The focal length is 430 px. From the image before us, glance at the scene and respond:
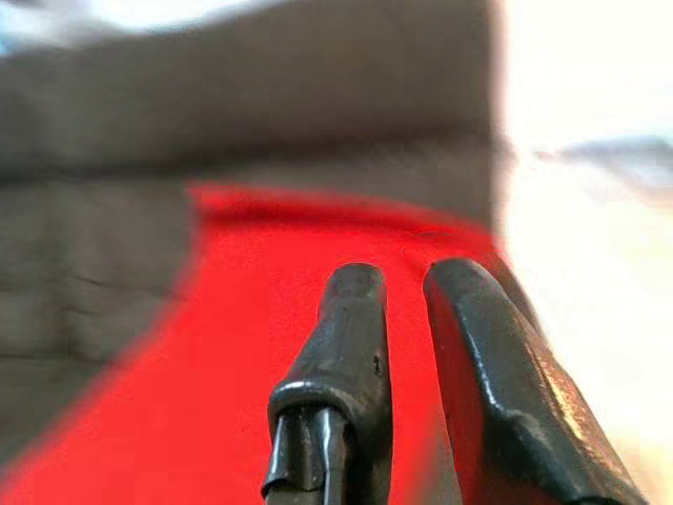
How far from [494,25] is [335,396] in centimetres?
51.3

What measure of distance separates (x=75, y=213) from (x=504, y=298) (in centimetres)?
81.7

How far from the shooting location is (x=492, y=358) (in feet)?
0.201

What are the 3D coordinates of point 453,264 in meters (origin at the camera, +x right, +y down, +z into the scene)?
(0.025, 0.003, 0.091)

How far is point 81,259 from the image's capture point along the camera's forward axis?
727 mm

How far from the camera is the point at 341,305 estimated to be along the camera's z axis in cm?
7.5

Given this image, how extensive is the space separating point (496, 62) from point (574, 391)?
491 millimetres

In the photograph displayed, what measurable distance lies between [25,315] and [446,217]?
0.752 m

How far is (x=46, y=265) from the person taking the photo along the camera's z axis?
755 millimetres

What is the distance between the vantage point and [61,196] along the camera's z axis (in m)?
0.747

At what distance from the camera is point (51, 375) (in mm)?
753

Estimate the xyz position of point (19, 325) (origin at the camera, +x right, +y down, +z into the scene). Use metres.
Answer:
(-0.566, 0.138, 0.760)

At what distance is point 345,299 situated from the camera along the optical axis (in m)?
0.078

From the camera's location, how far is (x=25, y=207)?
75.9 cm

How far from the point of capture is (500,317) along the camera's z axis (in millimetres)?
68

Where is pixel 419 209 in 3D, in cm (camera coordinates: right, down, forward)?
(9.5, -4.4, 48.3)
